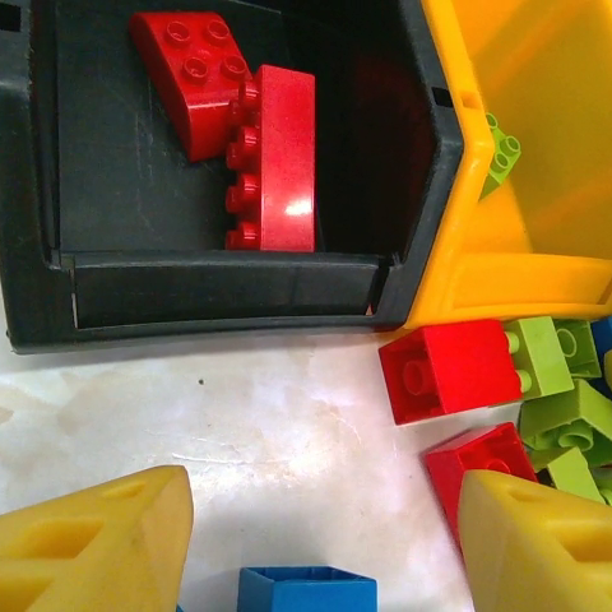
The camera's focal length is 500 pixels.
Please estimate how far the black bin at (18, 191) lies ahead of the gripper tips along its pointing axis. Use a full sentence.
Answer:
Only counting the approach direction, the black bin at (18, 191) is forward of the fingertip plane by 3.8 cm.
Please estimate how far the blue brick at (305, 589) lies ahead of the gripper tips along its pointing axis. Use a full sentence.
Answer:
Only counting the approach direction, the blue brick at (305, 589) is forward of the fingertip plane by 1.8 cm.
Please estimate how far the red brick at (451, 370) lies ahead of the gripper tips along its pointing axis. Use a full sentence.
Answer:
Only counting the approach direction, the red brick at (451, 370) is forward of the fingertip plane by 8.2 cm.
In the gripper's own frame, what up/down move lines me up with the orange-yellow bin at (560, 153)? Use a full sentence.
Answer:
The up/down move of the end effector in its own frame that lines it up with the orange-yellow bin at (560, 153) is 3.4 cm up.
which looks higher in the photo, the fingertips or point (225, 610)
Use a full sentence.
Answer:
In the photo, the fingertips appear higher than point (225, 610).
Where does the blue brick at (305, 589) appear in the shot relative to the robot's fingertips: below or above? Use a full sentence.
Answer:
The blue brick at (305, 589) appears below the robot's fingertips in the shot.
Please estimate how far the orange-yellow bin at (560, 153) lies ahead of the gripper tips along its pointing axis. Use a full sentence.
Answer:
Only counting the approach direction, the orange-yellow bin at (560, 153) is forward of the fingertip plane by 18.6 cm.
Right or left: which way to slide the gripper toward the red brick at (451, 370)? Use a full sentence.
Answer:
The red brick at (451, 370) lies to the gripper's right.
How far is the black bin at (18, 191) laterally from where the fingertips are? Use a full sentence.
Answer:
Measured sideways from the fingers, the position of the black bin at (18, 191) is 6.7 cm left.
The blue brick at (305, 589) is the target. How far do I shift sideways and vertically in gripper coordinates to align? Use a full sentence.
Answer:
The sideways and vertical offset from the gripper's axis to the blue brick at (305, 589) is 0.5 cm left and 5.4 cm down.
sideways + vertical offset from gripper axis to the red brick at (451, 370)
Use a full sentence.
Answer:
In the tool frame, pointing the fingers straight at the red brick at (451, 370) calls for a shift of 4.5 cm right and 2.6 cm down.
